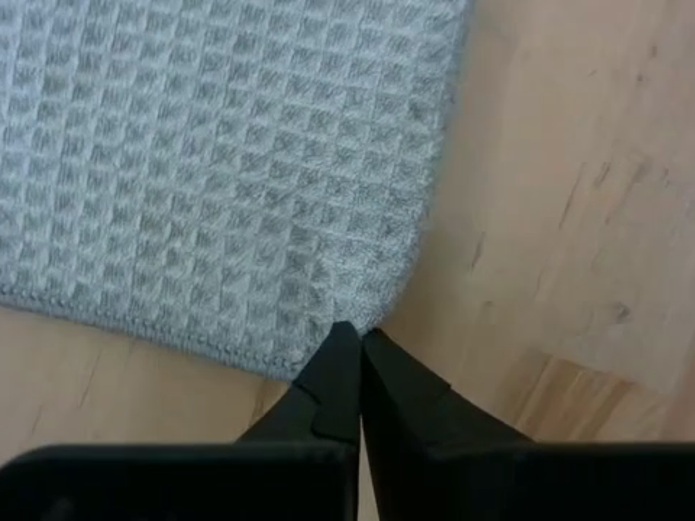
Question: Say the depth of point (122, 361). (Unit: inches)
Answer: About 4.6 in from the camera.

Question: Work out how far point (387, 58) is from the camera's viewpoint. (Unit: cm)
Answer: It's roughly 11.6 cm from the lens.

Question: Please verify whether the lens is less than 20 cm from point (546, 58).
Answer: yes

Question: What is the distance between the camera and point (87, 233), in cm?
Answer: That's 11.2 cm.

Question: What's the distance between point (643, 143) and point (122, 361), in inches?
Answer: My estimate is 5.7 in.

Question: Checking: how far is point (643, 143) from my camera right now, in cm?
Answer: The camera is 12.3 cm from point (643, 143).

